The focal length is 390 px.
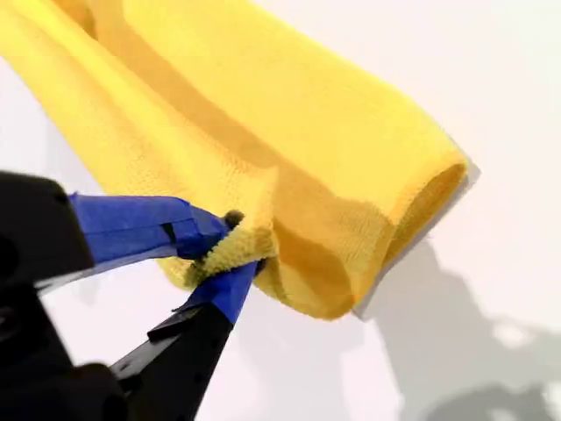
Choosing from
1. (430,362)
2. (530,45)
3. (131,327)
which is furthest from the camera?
(131,327)

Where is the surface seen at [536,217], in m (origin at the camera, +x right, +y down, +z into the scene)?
(0.094, 0.003, 0.148)

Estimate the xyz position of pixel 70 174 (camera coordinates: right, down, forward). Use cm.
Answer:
(-21.6, -3.6, 40.4)

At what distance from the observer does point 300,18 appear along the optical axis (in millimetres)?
197

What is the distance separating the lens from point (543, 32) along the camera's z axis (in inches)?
5.40

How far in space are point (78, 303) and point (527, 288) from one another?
0.444 metres

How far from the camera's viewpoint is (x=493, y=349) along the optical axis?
0.164 metres

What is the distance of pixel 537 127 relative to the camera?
0.143 meters

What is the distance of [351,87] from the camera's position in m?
0.173

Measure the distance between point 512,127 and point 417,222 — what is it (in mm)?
50

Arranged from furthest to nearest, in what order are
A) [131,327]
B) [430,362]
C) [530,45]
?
[131,327], [430,362], [530,45]

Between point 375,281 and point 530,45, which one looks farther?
point 375,281

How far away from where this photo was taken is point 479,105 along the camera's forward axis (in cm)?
15.4

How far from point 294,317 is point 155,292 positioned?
0.504 feet

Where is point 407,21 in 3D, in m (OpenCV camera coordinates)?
(0.052, -0.079, 0.167)

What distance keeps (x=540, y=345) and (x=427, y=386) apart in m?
0.054

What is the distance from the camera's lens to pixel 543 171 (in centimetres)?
14.4

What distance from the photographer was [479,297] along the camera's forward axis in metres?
0.165

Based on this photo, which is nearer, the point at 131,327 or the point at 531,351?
the point at 531,351

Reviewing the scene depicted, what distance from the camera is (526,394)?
0.516 feet

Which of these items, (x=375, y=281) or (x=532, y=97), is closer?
(x=532, y=97)

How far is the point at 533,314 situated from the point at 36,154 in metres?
0.500
